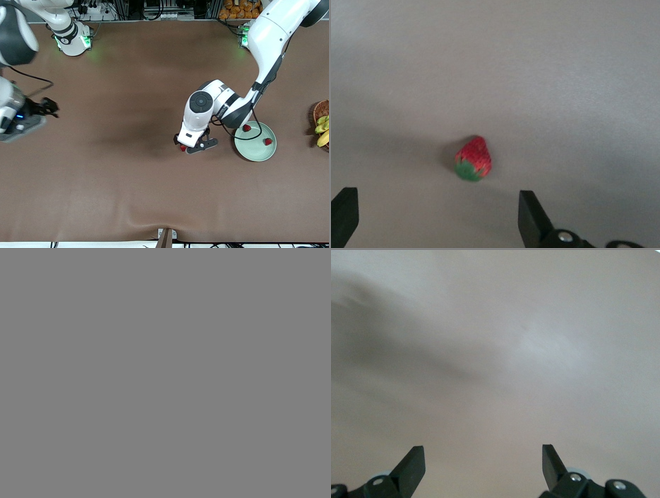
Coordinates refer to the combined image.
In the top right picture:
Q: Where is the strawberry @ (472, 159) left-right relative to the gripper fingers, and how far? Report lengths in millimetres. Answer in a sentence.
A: The lateral offset of the strawberry @ (472, 159) from the gripper fingertips is 23 mm right.
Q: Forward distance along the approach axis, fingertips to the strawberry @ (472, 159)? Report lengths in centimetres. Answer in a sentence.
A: Moving straight along its axis, the tool tip reaches the level of the strawberry @ (472, 159) after 5 cm.
